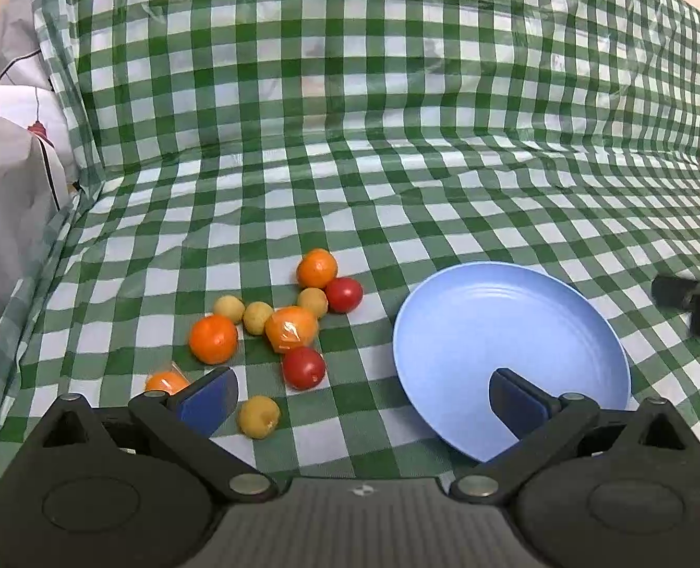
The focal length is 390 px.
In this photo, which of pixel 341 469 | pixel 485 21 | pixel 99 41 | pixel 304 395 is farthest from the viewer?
pixel 485 21

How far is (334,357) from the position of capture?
30.0 centimetres

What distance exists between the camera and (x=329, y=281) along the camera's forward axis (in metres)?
0.34

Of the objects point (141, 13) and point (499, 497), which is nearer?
point (499, 497)

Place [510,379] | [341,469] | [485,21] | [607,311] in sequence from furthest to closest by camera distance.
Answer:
[485,21], [607,311], [341,469], [510,379]

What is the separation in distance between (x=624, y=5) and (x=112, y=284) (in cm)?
97.4

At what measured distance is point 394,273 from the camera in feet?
1.20

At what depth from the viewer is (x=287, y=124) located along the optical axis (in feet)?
1.71

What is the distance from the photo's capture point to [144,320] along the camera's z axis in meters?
0.31

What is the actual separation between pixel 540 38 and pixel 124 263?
697 mm

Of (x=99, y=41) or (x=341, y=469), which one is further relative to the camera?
(x=99, y=41)

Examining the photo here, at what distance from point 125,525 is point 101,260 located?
1.282 ft

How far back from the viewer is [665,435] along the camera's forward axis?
0.06 m

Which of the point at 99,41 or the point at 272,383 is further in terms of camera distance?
the point at 99,41

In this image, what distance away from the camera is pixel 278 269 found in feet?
1.21

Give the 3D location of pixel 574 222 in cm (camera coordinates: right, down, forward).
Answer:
(28.8, -7.8, 43.6)

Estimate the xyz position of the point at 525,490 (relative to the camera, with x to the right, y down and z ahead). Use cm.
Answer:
(3.0, 3.6, 5.5)

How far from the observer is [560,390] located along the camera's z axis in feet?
0.89

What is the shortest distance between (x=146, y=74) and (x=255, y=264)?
13.11 inches

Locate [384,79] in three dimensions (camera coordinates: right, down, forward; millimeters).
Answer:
(48, -301, 516)

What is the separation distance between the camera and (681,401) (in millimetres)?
247

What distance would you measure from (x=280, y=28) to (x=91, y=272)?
1.271 ft

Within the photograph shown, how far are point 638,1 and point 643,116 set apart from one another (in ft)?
0.88
